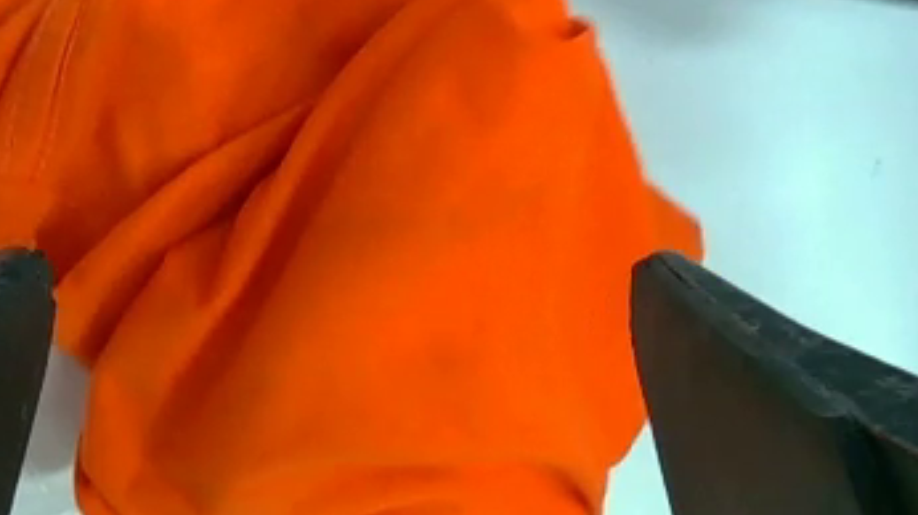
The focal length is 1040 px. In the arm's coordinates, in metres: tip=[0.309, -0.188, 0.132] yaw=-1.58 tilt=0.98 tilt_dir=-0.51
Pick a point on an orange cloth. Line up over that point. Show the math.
Orange cloth: at (303, 136)
Going straight down, the gripper lands at: (87, 205)
Error right in the picture ≈ 0.044 m
Error up in the picture ≈ 0.015 m
Picture right, in the arm's axes = (cos(yaw), sin(yaw)) = (cos(-1.58), sin(-1.58)) = (-0.009, -1.000)
Picture up, in the arm's axes = (-sin(yaw), cos(yaw)) = (1.000, -0.009)
Move = error right × picture right + error up × picture up = 0.044 × (-0.009, -1.000) + 0.015 × (1.000, -0.009) = (0.015, -0.044) m
Goal = tip + move = (0.309, -0.188) + (0.015, -0.044) = (0.324, -0.232) m
Distance to move = √(0.015² + (-0.044)²) = 0.046 m
Lined up before moving (within 0.02 m)? 0.046 ≥ 0.02, so no
